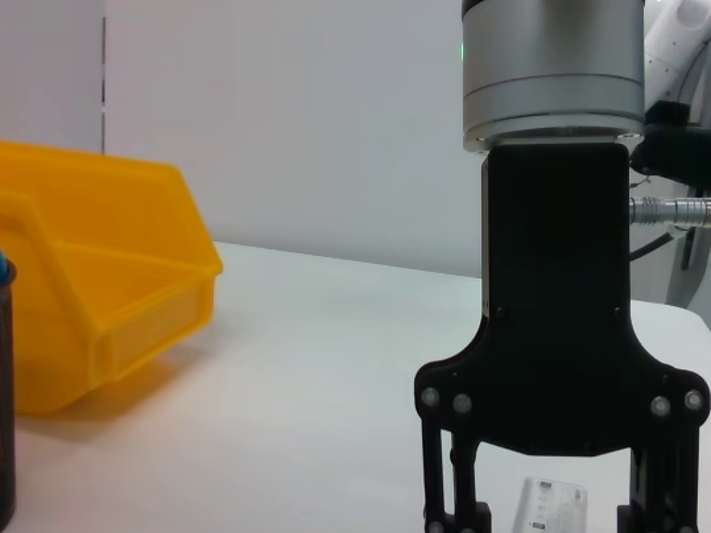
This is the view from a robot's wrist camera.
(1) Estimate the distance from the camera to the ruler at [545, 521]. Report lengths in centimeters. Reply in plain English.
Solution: That's 36.1 cm.
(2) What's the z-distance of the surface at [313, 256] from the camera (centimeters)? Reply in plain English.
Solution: 81.2 cm from the camera.
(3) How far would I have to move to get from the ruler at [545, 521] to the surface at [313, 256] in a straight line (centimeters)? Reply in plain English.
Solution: Looks like 48.5 cm.
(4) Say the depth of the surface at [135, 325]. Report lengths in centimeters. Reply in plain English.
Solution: Around 41.8 cm.
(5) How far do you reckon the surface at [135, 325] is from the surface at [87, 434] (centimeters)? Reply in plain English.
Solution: I get 6.0 cm.
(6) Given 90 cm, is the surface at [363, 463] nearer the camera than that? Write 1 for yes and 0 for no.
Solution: 1
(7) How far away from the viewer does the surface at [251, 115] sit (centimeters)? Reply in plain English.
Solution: 80.4 cm or so.
